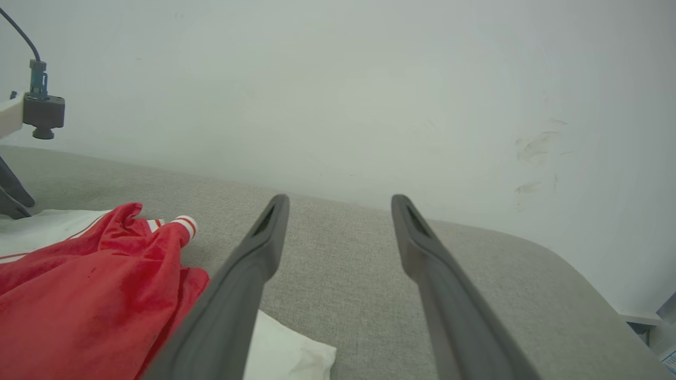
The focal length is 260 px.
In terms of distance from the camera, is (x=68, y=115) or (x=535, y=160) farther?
(x=68, y=115)

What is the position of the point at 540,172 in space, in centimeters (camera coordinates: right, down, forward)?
(43.0, -3.1, 52.6)

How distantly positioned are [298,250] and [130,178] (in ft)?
0.981

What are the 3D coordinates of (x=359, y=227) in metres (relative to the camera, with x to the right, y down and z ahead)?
(0.032, 0.055, 0.351)

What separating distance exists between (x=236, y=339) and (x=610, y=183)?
2.495 ft

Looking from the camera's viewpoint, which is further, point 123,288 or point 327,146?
point 327,146

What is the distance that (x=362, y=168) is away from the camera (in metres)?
0.571

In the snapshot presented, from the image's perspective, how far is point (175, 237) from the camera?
0.209 m

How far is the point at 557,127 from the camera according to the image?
485mm

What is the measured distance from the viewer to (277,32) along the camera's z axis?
0.479 metres

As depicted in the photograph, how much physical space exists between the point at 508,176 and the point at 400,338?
1.562 feet

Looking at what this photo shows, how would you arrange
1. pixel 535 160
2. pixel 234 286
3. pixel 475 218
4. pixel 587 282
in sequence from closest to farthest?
pixel 234 286 → pixel 587 282 → pixel 535 160 → pixel 475 218

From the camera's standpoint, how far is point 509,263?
1.091 feet

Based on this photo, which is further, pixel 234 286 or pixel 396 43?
pixel 396 43

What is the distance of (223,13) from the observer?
47.6 centimetres

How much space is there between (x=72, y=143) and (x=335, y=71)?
2.341ft

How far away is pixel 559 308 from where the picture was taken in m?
0.270

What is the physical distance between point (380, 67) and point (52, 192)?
534 millimetres

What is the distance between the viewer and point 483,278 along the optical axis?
0.961ft

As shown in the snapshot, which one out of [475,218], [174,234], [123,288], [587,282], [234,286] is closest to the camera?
[234,286]

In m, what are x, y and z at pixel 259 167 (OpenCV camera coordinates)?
(-0.178, -0.047, 0.601)

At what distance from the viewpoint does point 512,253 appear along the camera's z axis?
0.358 meters

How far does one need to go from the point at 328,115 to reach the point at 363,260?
1.117 feet
